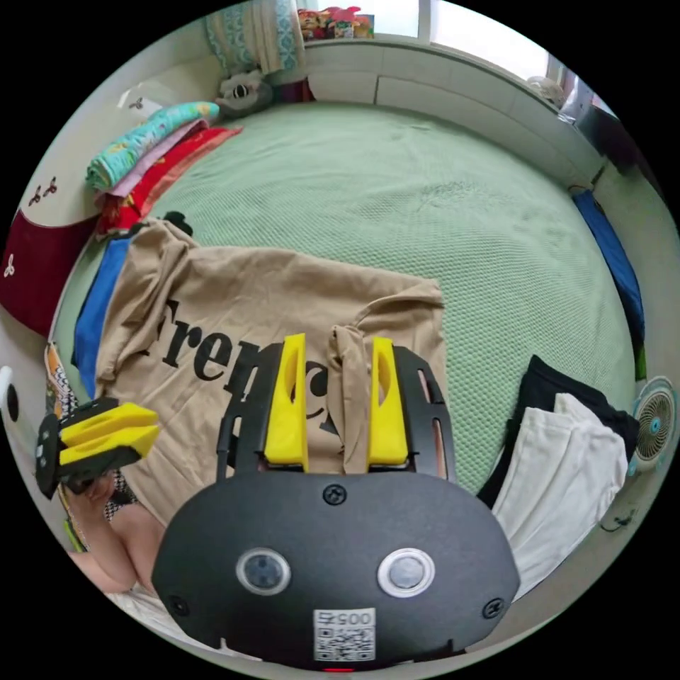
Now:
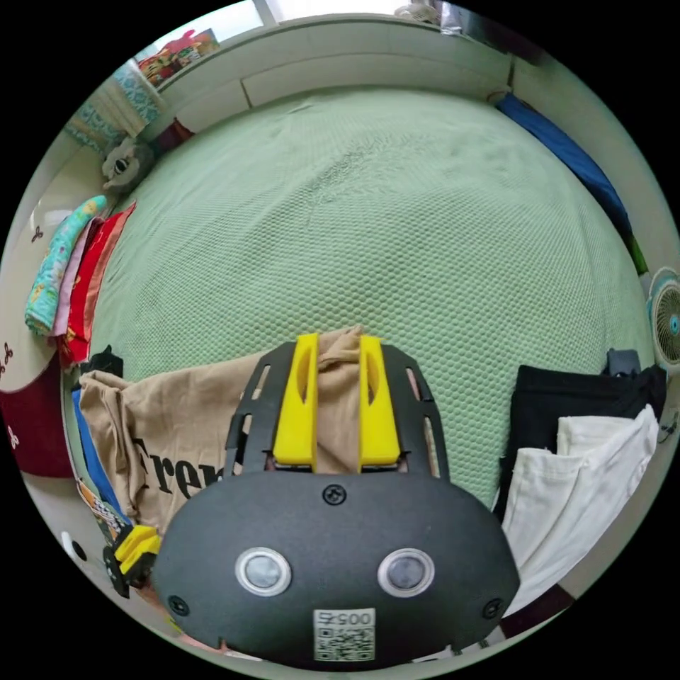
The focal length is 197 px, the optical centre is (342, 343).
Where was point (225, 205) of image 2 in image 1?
[350, 168]
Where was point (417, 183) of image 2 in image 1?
[495, 224]
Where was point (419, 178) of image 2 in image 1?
[497, 221]
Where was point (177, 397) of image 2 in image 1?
[264, 270]
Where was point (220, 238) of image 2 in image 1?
[343, 187]
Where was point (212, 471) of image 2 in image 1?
[255, 350]
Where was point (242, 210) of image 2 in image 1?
[366, 178]
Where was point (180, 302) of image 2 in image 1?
[291, 211]
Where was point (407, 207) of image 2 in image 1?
[485, 234]
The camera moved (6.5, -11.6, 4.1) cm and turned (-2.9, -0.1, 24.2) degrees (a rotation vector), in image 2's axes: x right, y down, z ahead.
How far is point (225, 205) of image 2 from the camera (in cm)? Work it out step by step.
Same point in image 1: (350, 168)
Lens distortion: too large to triangulate
Depth by eye ≈ 25.8 cm
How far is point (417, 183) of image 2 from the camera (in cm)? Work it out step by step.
Same point in image 1: (495, 224)
Lens distortion: too large to triangulate
Depth by eye ≈ 21.2 cm
